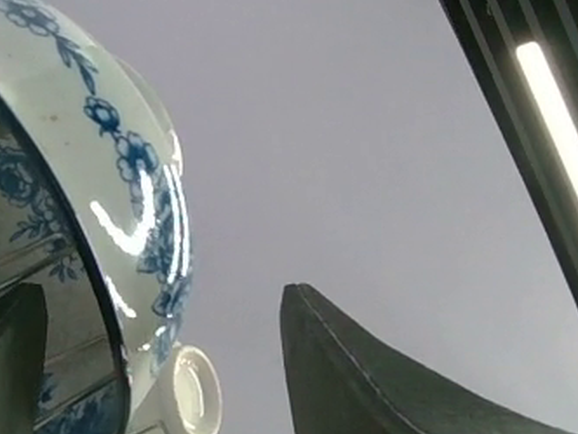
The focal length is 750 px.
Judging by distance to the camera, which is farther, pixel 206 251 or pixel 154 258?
pixel 206 251

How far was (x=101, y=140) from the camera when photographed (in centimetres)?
12.5

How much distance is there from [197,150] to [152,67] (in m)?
0.111

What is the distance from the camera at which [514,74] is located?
101.09 inches

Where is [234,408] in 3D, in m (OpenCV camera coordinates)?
(-0.069, 0.226, 0.892)

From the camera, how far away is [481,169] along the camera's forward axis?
963 millimetres

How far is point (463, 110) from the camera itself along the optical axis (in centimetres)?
95.5

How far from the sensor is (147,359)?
0.453 ft

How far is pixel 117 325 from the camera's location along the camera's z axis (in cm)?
12.4

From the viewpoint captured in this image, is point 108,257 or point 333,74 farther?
point 333,74

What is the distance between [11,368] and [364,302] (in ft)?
2.728

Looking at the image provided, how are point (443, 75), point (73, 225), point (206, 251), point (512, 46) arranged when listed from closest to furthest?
1. point (73, 225)
2. point (206, 251)
3. point (443, 75)
4. point (512, 46)

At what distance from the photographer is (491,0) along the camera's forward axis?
2.464 m

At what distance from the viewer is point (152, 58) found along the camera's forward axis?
2.800ft

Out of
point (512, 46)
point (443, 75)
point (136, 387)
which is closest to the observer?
point (136, 387)

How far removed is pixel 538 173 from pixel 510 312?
1.829 m

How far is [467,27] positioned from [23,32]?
2.649 meters

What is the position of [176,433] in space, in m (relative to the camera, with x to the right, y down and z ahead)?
(-0.054, 0.102, 0.352)

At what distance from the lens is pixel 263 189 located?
89.4 centimetres

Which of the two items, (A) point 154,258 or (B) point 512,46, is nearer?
(A) point 154,258

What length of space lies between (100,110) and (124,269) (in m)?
0.028

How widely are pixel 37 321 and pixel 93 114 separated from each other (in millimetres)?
39

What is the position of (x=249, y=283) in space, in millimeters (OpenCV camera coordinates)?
(-50, 78, 893)
